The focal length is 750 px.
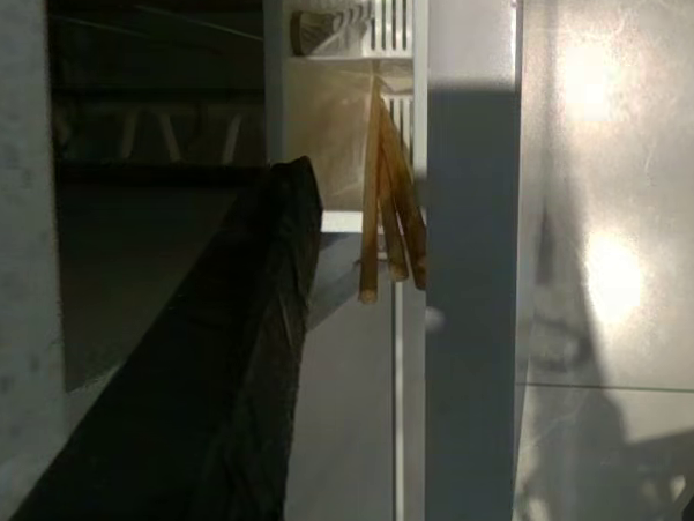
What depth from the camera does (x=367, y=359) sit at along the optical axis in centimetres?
45.0

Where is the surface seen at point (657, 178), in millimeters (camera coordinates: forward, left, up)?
(789, -340, 90)

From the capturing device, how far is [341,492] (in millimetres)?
404

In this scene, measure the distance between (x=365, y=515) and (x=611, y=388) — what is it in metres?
0.501

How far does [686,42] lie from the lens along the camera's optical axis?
29.56 inches

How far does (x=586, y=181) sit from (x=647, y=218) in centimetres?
8.0

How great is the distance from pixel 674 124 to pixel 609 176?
0.300 ft

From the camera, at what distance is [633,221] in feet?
2.634

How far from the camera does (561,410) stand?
877 millimetres

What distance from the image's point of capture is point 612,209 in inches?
31.75

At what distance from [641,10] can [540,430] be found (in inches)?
19.52

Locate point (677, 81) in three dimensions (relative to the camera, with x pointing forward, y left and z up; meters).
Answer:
(0.762, -0.354, 0.194)

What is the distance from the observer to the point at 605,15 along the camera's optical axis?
0.765m

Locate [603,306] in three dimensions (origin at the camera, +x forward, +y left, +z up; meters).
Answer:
(0.834, -0.290, -0.054)

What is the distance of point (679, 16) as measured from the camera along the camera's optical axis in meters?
0.747

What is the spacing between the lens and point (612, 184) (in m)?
0.802

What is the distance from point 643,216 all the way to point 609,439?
276 mm
